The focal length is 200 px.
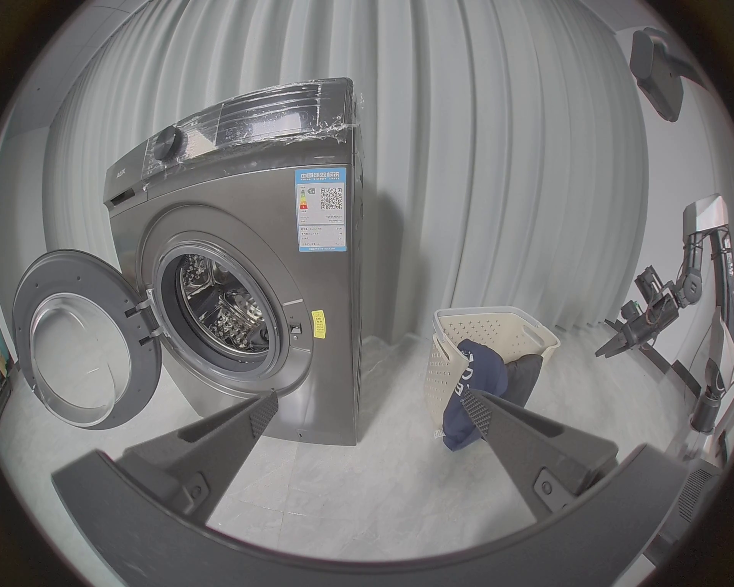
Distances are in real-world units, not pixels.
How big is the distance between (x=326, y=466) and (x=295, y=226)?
640 millimetres

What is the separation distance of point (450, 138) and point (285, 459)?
126.7 cm

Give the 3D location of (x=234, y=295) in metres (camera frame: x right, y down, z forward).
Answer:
(-0.486, 0.008, 0.650)

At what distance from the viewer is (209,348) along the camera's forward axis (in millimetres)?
425

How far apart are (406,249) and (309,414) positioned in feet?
2.178

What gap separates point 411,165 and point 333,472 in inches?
40.89

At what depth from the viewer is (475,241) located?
811mm

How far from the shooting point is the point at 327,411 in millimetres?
429

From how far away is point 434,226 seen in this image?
806mm

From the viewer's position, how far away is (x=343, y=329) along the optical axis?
0.321m

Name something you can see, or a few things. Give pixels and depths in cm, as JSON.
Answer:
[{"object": "steel drum", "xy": [221, 310], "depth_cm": 63.7}]

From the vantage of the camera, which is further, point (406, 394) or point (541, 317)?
point (541, 317)

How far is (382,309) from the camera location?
3.118 feet

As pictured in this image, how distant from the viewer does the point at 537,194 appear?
26.18 inches

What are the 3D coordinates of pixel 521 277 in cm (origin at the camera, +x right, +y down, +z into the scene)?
(84.4, -8.9, 91.8)

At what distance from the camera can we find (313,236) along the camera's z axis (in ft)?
0.844

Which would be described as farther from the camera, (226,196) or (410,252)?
(410,252)

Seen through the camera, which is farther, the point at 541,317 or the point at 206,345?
the point at 541,317
